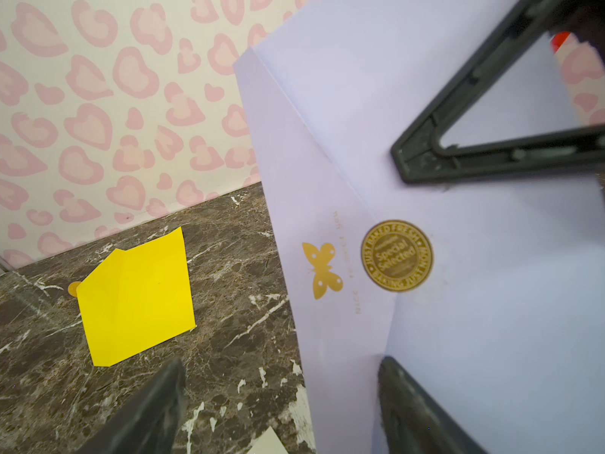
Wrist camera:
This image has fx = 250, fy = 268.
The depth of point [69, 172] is 43.2 centimeters.
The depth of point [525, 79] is 7.7 centimeters.
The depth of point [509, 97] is 7.7 centimeters.
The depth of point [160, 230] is 47.8 centimeters.
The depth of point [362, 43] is 10.1 centimeters.
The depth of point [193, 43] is 41.7 centimeters.
